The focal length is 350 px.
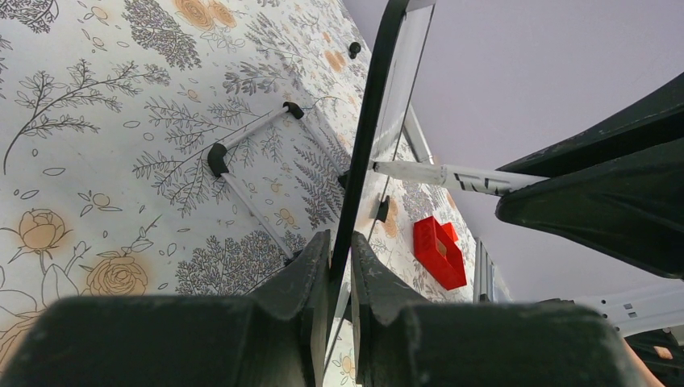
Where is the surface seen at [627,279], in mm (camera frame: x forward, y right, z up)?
(773, 641, -185)

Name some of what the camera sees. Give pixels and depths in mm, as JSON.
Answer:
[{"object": "white marker", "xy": [452, 176], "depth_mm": 143}]

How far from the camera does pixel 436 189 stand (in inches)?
28.29

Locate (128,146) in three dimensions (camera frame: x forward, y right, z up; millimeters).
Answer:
(203, -127, 30)

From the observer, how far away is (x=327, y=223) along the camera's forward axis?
1.117 feet

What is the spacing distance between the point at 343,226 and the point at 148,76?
0.651 feet

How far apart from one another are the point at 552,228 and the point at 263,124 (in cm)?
25.3

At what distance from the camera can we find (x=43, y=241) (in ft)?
0.497

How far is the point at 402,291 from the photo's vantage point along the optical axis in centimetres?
8.4

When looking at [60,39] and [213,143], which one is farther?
[213,143]

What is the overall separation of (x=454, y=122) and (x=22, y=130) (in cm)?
73.4

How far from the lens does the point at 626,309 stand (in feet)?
1.431

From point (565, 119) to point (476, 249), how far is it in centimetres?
32.5

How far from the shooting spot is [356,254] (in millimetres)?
115

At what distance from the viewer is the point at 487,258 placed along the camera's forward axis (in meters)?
0.827

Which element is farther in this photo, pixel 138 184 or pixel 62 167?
pixel 138 184

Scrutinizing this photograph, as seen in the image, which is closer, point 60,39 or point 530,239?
point 60,39

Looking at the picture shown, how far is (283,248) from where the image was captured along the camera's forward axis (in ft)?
0.901
